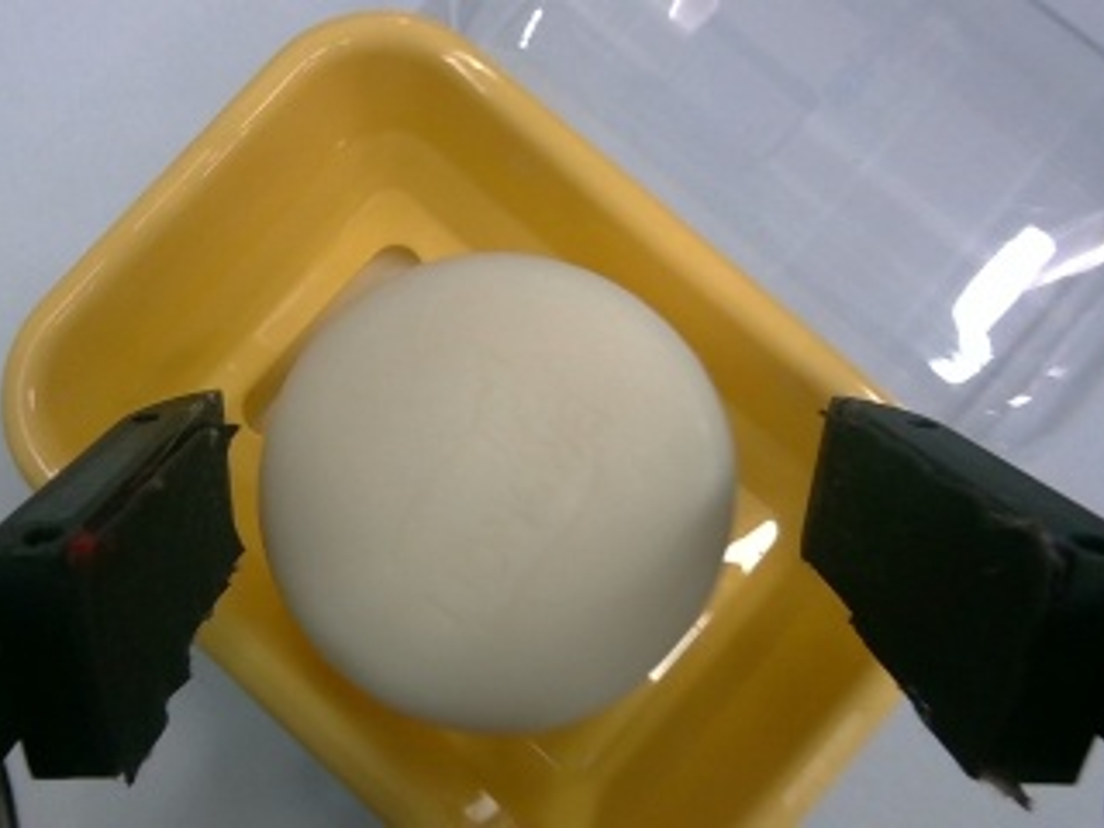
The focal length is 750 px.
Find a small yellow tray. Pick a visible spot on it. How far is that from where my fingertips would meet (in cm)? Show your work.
Where the fingertips would meet: at (516, 464), depth ≈ 11.4 cm
Small yellow tray: at (170, 294), depth ≈ 11.8 cm
Forward = object depth − fingertip depth = 11.8 − 11.4 = 0.4 cm
Right of the fingertips ≈ -5.4 cm
Down from the fingertips ≈ -2.6 cm
Total distance = √(forward² + right² + down²) = √(0.4² + (-5.4)² + (-2.6)²) = 6.0 cm
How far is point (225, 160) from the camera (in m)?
0.110
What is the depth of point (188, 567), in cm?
7.8
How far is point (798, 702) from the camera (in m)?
0.108
